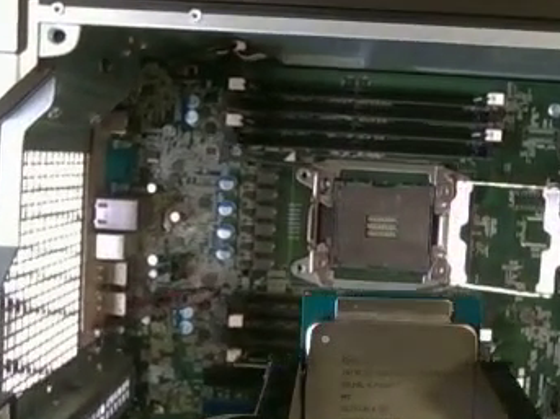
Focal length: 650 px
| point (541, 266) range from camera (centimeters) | 34.5 |
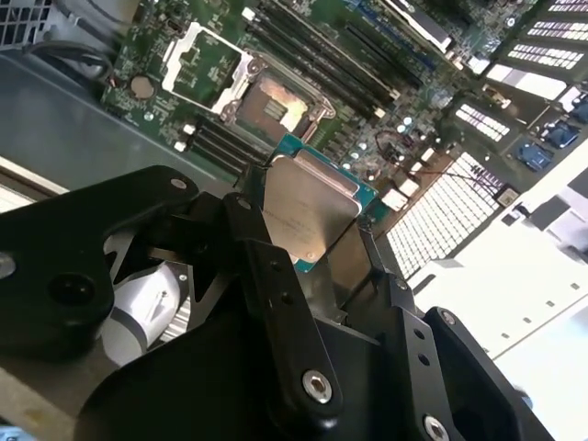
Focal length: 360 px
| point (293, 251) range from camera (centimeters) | 15.8 |
